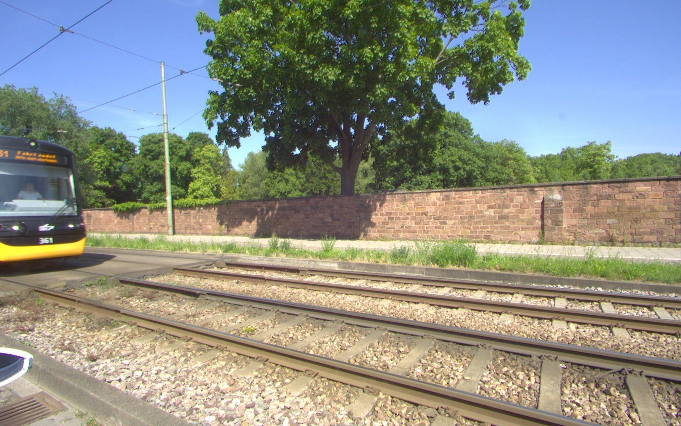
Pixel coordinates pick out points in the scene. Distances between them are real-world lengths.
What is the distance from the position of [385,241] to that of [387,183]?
4.57 meters

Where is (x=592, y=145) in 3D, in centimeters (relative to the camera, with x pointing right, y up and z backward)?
(4401, 1239, -6093)

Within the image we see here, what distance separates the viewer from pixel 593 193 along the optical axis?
37.1 ft

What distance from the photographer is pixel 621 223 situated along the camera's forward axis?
10.9 metres

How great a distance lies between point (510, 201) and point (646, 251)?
13.1 ft

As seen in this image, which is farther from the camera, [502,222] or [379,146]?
[379,146]

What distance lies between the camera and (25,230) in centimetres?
940

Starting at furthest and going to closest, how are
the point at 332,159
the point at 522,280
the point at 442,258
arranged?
the point at 332,159 → the point at 442,258 → the point at 522,280

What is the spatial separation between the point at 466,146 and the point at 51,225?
1984 inches

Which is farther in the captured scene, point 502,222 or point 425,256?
point 502,222

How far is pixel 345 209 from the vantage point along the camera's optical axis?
53.3 ft

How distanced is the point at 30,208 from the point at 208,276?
577 cm

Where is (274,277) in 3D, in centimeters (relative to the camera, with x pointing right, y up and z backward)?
(-169, -142, -887)

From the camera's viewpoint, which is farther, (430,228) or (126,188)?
(126,188)

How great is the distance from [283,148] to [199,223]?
8.69 meters

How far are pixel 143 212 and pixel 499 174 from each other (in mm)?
47958

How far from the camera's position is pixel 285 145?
55.9 ft

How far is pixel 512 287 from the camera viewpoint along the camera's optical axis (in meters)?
6.49

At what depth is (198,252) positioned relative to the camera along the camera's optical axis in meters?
12.7

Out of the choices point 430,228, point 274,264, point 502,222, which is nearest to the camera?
point 274,264

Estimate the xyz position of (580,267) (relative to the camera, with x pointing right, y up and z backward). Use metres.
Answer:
(4.86, -0.93, -7.07)

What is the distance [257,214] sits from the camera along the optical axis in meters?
19.4

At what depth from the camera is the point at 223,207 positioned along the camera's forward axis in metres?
20.8
